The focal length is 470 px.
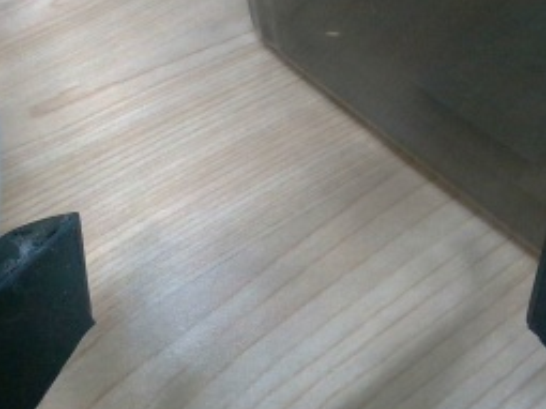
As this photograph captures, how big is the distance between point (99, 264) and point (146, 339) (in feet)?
0.094

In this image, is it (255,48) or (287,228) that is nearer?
(287,228)

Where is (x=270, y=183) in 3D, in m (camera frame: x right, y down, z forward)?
(-0.001, -0.007, 0.153)

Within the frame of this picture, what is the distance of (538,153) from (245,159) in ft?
0.290

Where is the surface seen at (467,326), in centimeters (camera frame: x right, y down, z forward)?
(5.4, 3.4, 12.8)

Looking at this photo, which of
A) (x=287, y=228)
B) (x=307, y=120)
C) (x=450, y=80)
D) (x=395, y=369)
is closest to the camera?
(x=450, y=80)

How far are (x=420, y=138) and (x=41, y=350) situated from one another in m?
0.111

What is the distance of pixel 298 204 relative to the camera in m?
0.148

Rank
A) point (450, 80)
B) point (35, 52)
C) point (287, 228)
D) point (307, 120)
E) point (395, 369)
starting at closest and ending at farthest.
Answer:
point (450, 80) < point (395, 369) < point (287, 228) < point (307, 120) < point (35, 52)

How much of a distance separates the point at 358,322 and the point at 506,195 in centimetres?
5.1

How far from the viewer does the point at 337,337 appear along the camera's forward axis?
127 millimetres

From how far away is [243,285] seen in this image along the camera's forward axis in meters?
0.135

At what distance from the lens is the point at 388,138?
0.522 feet

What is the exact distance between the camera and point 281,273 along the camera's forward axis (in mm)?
137

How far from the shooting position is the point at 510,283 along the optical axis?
0.133m

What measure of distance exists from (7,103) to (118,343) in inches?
4.19

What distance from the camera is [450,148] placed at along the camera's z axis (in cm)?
12.5

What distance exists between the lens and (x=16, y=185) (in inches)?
6.09

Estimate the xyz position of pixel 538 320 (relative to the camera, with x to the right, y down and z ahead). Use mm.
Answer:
(51, 22, 90)

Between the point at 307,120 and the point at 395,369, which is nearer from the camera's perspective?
the point at 395,369

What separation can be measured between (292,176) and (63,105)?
91 millimetres

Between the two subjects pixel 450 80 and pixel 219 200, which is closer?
pixel 450 80

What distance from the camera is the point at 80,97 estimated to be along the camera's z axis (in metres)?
0.174
